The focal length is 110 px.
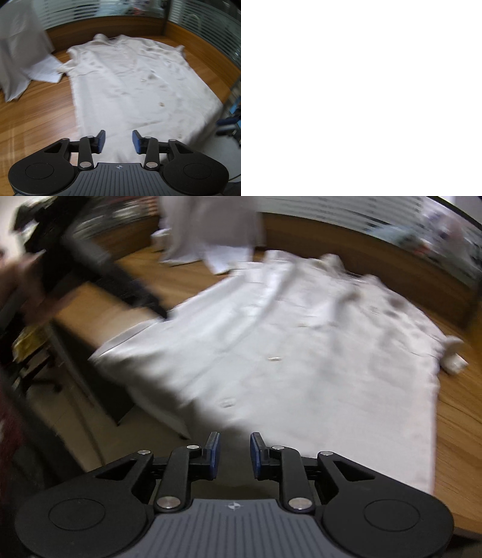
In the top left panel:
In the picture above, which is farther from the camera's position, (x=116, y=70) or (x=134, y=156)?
(x=116, y=70)

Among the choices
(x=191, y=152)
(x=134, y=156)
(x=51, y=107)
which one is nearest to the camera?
(x=191, y=152)

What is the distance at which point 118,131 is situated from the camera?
9.11 inches

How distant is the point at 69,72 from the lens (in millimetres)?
325

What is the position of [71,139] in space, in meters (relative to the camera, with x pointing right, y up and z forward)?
(-0.105, -0.079, 0.212)

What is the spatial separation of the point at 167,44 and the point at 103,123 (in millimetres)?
582

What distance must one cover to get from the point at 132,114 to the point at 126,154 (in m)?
0.093

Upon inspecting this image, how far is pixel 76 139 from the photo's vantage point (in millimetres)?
212

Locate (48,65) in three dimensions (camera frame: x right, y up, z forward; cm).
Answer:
(-27.9, 14.4, 35.1)

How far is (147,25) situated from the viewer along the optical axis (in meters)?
0.526

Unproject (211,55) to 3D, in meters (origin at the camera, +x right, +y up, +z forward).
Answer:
(0.478, 0.247, 0.402)

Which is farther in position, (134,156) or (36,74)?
(36,74)

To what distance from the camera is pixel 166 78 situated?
347mm

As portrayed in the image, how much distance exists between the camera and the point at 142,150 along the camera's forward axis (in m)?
0.097

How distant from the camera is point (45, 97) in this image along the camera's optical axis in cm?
27.5

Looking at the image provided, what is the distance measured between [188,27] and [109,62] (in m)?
0.545

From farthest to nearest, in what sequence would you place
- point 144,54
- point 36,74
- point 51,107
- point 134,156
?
point 144,54
point 36,74
point 51,107
point 134,156

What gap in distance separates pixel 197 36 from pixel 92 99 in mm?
638

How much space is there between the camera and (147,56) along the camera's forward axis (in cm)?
42.2

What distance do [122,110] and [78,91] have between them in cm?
12.9

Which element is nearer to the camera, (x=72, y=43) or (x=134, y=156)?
(x=134, y=156)

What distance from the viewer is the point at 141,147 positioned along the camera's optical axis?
0.097 meters

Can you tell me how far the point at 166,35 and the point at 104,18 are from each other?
18.01 inches
